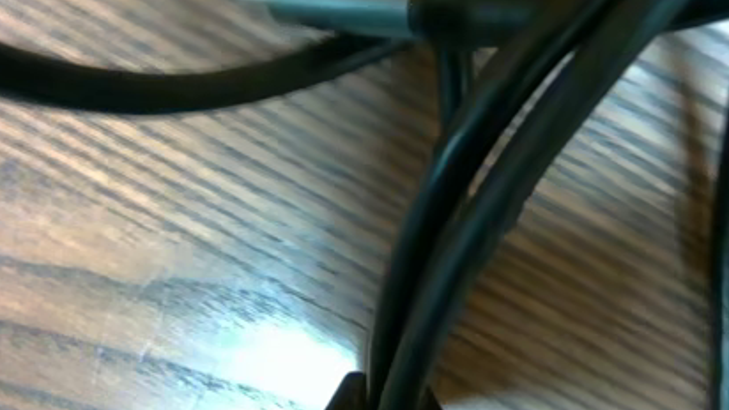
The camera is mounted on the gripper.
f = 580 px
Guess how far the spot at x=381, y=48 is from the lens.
Approximately 3.0 inches
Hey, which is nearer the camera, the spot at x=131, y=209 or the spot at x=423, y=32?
The spot at x=423, y=32
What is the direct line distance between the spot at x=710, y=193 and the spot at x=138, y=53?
Approximately 3.3 inches
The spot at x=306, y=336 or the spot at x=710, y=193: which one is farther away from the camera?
The spot at x=306, y=336
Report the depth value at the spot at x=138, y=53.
Approximately 3.4 inches
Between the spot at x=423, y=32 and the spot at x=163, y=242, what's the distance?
Approximately 2.2 inches
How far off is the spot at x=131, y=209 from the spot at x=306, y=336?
Approximately 1.4 inches
